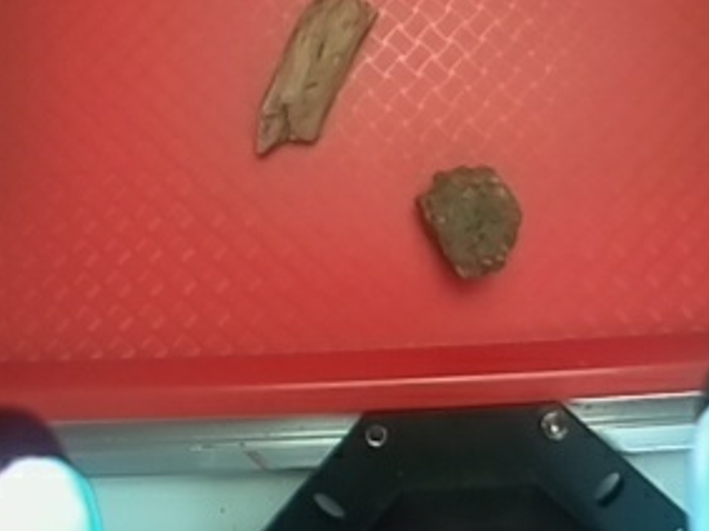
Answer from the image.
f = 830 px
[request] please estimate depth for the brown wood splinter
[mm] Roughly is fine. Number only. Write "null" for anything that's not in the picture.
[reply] 288
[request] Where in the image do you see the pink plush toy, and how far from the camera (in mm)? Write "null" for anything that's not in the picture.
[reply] null
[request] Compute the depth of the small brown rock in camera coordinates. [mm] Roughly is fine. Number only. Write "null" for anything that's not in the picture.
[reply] 281
